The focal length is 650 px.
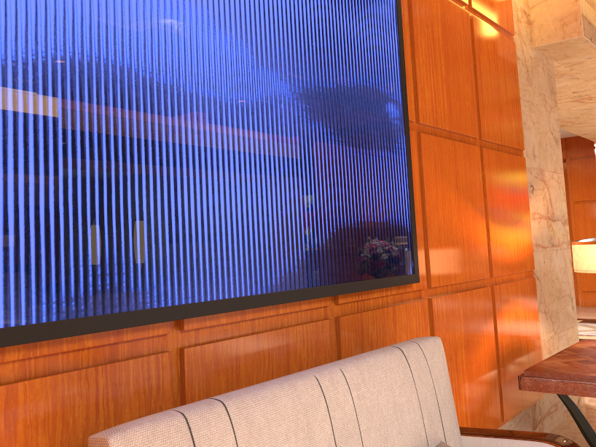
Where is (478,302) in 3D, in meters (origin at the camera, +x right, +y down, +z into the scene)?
(0.98, 0.42, 3.57)

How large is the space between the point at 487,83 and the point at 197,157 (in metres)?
2.62

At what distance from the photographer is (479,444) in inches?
99.4

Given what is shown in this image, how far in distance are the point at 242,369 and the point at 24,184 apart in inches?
36.7

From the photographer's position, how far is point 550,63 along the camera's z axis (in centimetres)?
524

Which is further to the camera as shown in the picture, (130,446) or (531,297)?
(531,297)

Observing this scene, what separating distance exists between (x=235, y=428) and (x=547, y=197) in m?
3.88

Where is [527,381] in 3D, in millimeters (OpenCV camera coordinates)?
(1204, 824, 3510)

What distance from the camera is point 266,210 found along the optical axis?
210cm

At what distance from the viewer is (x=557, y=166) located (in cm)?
514

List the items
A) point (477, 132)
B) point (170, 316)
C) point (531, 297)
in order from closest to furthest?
point (170, 316), point (477, 132), point (531, 297)

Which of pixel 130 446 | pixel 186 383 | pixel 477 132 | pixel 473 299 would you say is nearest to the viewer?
pixel 130 446

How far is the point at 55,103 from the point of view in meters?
1.50

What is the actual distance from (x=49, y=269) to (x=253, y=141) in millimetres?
822

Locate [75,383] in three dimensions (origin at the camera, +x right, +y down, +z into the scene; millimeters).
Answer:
(-538, 385, 1570)

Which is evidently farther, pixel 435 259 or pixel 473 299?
pixel 473 299

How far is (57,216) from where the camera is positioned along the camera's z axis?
1.49 meters

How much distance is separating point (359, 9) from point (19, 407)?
1987mm

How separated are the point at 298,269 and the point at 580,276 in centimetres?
1088

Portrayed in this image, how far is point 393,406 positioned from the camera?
2.19m

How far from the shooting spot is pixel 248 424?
5.47ft

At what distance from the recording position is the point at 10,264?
139 cm

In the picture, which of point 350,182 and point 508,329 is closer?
point 350,182
